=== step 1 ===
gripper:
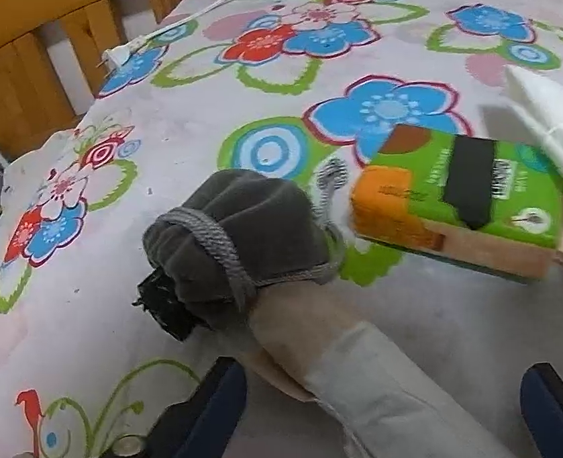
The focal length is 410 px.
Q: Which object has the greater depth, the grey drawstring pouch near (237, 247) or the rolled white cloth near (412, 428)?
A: The grey drawstring pouch, by depth.
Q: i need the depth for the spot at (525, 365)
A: The depth is 4.3 inches.
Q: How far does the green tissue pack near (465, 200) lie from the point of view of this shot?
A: 4.9 inches from the camera.
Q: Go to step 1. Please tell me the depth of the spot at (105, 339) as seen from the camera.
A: About 5.9 inches from the camera.
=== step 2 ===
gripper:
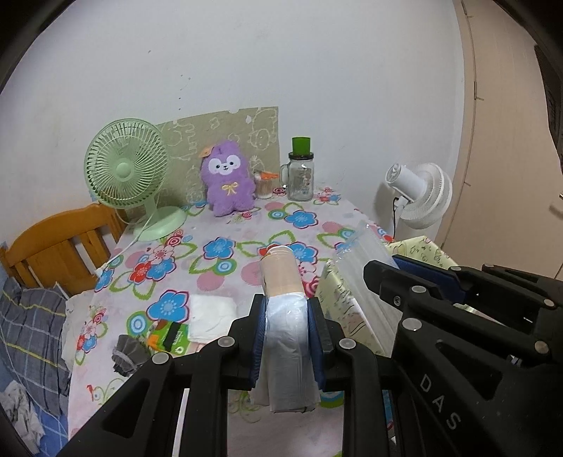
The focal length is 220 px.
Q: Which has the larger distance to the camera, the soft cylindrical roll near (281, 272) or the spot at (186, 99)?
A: The spot at (186, 99) is deeper.
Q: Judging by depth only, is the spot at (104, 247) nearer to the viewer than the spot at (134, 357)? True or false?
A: False.
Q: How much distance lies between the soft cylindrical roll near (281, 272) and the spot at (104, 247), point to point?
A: Best guess: 32.3 inches.
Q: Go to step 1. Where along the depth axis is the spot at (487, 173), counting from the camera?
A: Roughly 5.1 inches from the viewpoint.
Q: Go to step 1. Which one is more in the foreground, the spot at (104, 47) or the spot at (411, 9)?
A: The spot at (411, 9) is nearer.
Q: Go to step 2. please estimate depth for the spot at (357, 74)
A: 22.1 inches from the camera.
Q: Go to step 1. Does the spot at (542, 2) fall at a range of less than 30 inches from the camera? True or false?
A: True.
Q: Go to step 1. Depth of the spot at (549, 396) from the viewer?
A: Somewhere near 3.0 inches.
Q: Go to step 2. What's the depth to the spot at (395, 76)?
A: It's 22.8 inches away.
